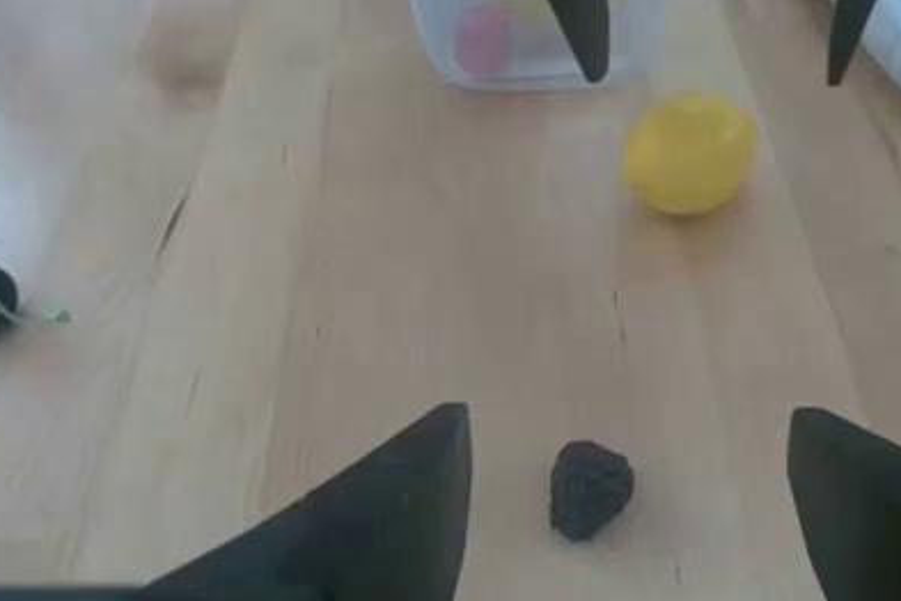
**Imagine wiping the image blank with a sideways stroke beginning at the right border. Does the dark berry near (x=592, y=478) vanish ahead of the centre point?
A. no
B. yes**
B.

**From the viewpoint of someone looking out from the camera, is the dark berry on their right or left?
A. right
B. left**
A.

